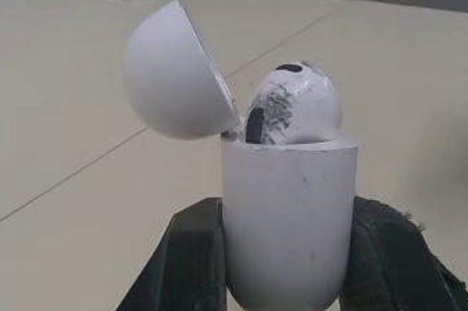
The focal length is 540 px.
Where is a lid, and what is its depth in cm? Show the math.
Position in the image: (176, 88)
Endpoints: (139, 25), (202, 135)
Size in pixels = sqrt((202 - 139)**2 + (135 - 25)**2) = 127 px
Physical size ~ 1.9 cm
Distance = focal length * physical size / size in pixels = 540 * 1.9 / 127 = 8.1 cm
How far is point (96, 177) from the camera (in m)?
0.318
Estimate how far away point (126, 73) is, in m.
0.079
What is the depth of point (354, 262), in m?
0.079
